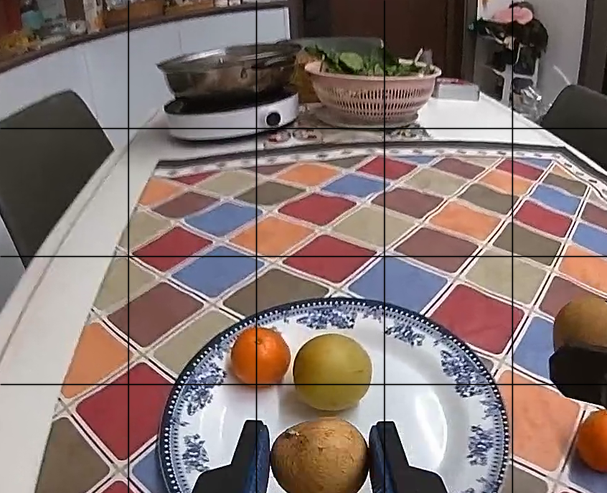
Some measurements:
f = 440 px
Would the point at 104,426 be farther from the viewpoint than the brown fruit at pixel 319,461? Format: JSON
{"result": true}
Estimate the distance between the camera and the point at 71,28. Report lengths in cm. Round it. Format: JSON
{"result_cm": 162}
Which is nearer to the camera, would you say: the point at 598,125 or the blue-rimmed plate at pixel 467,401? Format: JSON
{"result": "blue-rimmed plate at pixel 467,401"}
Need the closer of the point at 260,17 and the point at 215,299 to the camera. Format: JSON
{"result": "point at 215,299"}
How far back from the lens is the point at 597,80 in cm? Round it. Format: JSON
{"result_cm": 153}
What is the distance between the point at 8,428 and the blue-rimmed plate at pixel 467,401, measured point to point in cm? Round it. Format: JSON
{"result_cm": 34}
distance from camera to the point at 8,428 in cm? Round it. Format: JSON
{"result_cm": 26}
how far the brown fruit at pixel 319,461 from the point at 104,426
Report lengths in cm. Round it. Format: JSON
{"result_cm": 23}
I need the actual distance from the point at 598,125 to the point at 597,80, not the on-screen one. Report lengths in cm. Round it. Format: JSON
{"result_cm": 118}
